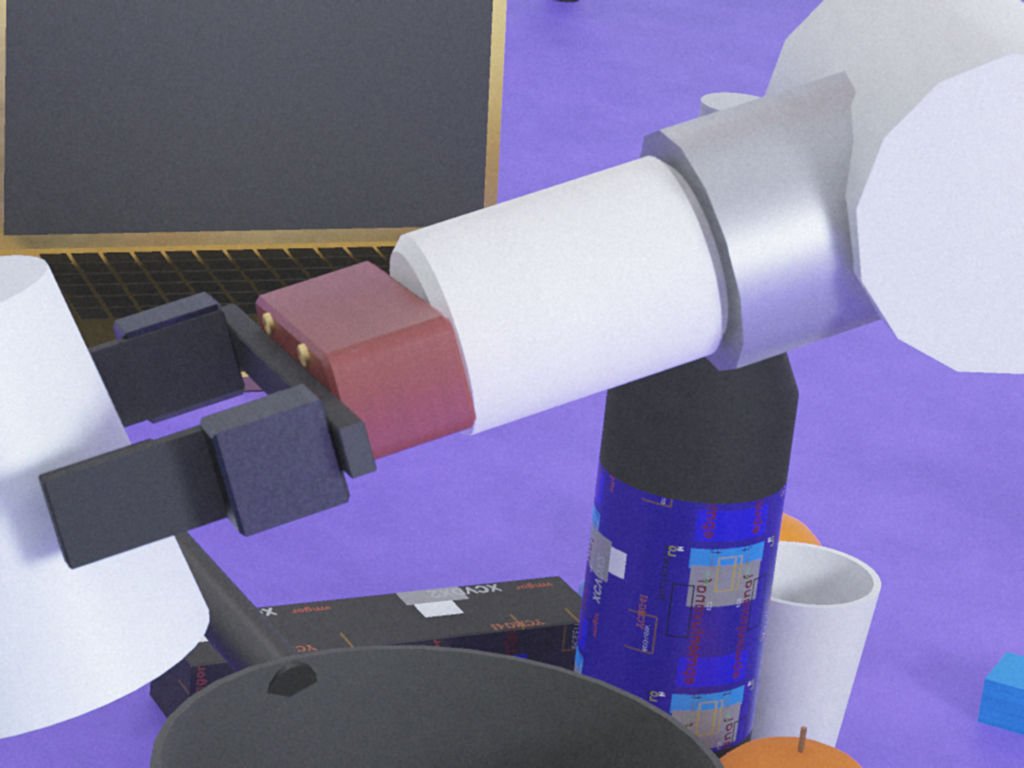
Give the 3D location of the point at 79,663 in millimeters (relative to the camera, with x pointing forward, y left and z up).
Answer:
(650, 91, -59)

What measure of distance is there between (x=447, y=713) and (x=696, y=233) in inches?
19.42

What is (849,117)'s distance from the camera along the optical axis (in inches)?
27.49

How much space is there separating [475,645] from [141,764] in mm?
157

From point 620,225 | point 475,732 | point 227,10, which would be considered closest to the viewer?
point 620,225

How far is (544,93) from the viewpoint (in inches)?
91.10

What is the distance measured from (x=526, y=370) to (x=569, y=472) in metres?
0.94

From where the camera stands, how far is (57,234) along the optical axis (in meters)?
1.84

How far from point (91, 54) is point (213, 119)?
84 mm

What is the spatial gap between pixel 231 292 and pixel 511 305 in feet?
3.71

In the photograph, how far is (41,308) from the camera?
65.2 centimetres

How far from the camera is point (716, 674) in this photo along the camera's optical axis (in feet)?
4.06

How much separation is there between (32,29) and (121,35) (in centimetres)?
5.3

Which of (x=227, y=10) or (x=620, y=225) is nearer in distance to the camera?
(x=620, y=225)

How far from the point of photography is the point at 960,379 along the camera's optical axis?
181.5cm

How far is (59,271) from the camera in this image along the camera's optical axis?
1.80 m

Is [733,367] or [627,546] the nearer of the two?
[733,367]

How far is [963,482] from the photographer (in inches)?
65.47

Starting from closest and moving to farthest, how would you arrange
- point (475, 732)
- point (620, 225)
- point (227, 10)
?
point (620, 225) → point (475, 732) → point (227, 10)

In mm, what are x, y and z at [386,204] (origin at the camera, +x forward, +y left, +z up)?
(1906, 77, 110)

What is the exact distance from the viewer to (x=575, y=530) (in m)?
1.55

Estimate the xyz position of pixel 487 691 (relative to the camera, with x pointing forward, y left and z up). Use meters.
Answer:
(1.147, 0.009, -0.114)

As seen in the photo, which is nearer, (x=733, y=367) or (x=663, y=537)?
(x=733, y=367)
